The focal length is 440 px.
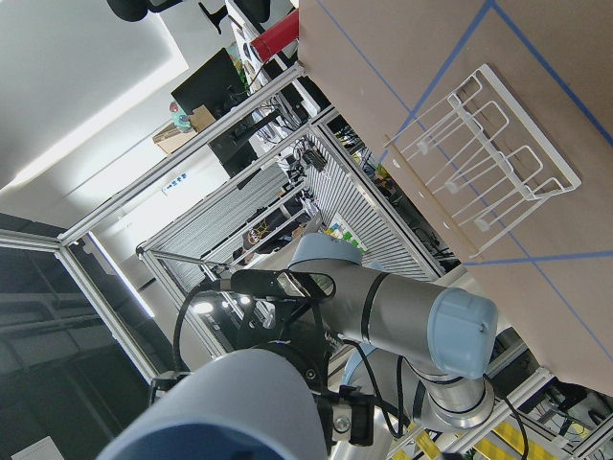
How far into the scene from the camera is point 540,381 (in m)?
1.296

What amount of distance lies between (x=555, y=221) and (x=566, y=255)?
3.19 inches

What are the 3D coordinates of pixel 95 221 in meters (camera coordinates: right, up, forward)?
(-0.613, 0.019, 1.280)

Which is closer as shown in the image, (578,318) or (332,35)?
(578,318)

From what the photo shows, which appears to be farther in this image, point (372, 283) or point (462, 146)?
point (462, 146)

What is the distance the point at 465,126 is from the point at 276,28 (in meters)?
0.679

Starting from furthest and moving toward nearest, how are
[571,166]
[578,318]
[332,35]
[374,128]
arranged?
[374,128] > [332,35] > [578,318] > [571,166]

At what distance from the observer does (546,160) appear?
0.675 meters

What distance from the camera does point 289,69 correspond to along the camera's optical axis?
1378 millimetres

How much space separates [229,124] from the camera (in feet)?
4.443

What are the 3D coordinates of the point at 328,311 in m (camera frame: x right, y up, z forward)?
(0.024, -0.094, 0.495)

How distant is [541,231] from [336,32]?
615 mm

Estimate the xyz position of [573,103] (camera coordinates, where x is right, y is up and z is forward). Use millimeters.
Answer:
(337, 157, 557)

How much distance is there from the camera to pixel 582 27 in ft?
1.558

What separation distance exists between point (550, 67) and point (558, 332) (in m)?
0.729

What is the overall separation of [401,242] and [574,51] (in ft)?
4.648

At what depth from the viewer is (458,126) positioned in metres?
0.818

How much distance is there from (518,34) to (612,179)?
230mm

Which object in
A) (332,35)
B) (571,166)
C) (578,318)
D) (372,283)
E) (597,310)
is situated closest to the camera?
(372,283)

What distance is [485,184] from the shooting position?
89.0cm

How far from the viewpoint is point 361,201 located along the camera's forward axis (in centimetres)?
203.0

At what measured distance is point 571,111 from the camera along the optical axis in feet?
1.866

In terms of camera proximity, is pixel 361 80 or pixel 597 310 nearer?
pixel 597 310
